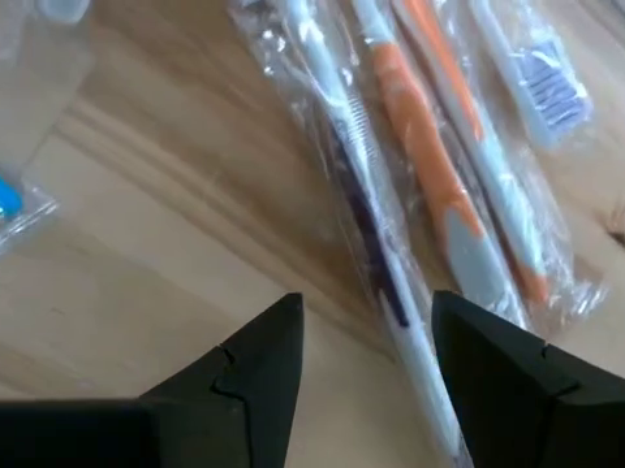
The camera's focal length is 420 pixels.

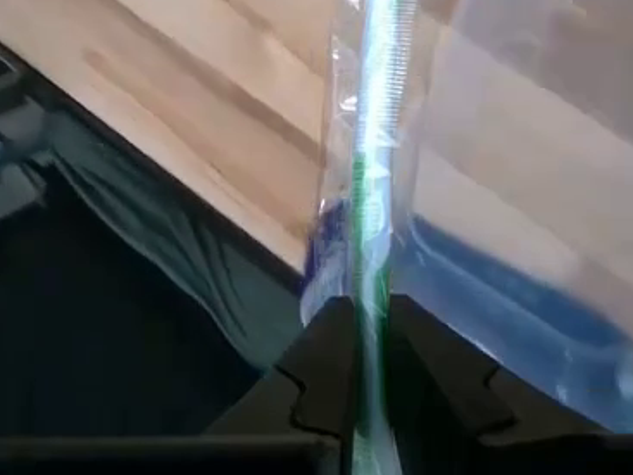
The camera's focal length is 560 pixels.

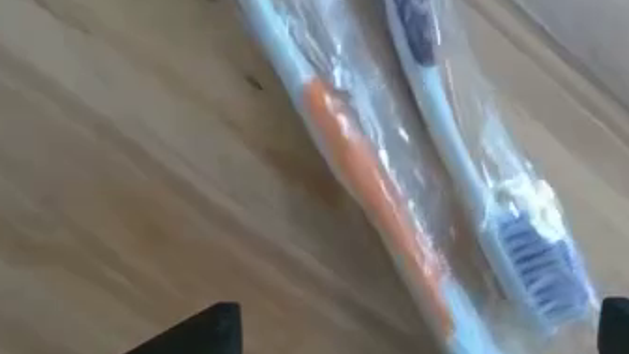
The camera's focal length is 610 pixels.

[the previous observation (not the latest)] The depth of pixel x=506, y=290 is 26.0 centimetres.
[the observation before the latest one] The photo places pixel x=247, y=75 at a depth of 29.2 centimetres.
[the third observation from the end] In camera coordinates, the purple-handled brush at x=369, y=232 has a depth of 12.2 centimetres.
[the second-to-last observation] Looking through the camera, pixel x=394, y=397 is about 9.0 centimetres away.
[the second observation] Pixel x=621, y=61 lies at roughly 19.1 centimetres from the camera.
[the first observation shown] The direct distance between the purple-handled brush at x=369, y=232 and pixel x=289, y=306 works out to 3.9 centimetres.
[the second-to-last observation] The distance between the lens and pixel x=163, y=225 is 62.2 centimetres.
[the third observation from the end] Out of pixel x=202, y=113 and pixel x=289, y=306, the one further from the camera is pixel x=202, y=113.
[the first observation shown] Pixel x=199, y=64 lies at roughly 11.4 centimetres from the camera.
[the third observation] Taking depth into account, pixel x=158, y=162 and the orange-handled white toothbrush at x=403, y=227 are 5.3 centimetres apart.
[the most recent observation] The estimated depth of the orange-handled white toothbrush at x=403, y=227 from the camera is 13.1 centimetres.
